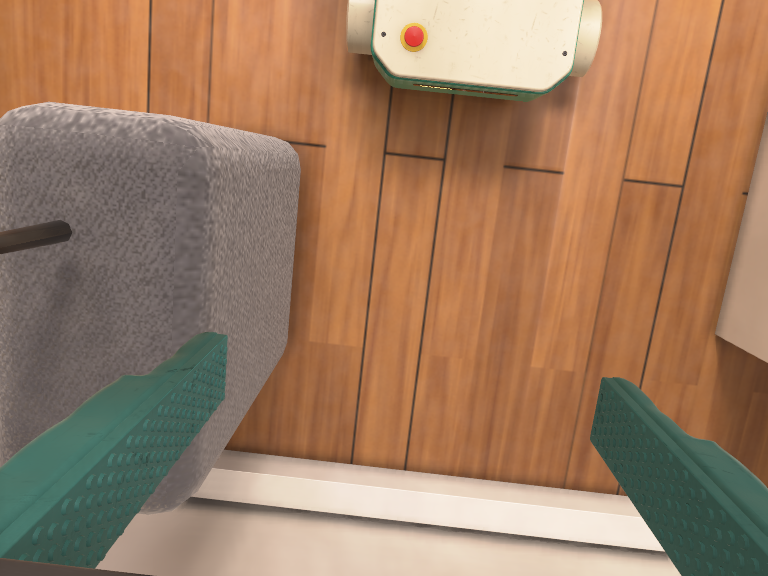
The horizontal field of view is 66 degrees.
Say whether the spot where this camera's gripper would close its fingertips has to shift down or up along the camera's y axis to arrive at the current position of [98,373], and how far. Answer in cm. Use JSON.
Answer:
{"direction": "down", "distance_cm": 6.3}

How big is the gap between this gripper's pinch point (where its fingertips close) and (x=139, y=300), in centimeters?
53.1

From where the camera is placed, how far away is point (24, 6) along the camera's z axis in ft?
4.057

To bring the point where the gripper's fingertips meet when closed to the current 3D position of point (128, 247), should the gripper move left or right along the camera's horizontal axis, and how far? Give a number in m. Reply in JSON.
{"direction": "left", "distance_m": 0.289}

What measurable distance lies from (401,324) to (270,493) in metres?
0.493

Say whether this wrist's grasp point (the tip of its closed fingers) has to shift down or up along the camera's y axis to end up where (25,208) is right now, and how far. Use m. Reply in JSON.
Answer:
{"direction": "up", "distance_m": 0.121}

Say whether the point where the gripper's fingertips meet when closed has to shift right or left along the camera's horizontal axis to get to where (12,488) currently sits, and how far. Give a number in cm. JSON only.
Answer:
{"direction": "left", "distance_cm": 7.5}

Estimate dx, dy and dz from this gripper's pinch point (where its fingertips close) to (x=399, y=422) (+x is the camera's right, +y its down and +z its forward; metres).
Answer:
(0.028, 0.287, 1.201)

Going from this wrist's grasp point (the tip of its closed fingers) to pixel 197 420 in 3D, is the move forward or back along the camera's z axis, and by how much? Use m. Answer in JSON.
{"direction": "back", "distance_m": 0.027}

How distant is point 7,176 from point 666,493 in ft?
2.304

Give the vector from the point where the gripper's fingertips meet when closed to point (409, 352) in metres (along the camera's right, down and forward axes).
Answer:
(0.050, 0.116, 1.164)

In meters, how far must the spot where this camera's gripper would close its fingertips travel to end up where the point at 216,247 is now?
0.546

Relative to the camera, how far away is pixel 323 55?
123.9cm

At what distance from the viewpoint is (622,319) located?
133.8cm

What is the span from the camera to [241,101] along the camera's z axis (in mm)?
1264

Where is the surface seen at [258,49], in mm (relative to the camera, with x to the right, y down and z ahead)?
(-265, -503, 1241)

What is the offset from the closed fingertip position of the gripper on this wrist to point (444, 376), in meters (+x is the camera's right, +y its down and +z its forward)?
(0.133, 0.173, 1.174)

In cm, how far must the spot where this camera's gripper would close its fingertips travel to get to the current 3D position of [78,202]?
56.1

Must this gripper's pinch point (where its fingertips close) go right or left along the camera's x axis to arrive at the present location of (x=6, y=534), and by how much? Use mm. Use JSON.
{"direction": "left", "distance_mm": 69}

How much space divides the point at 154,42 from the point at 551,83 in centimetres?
82.4
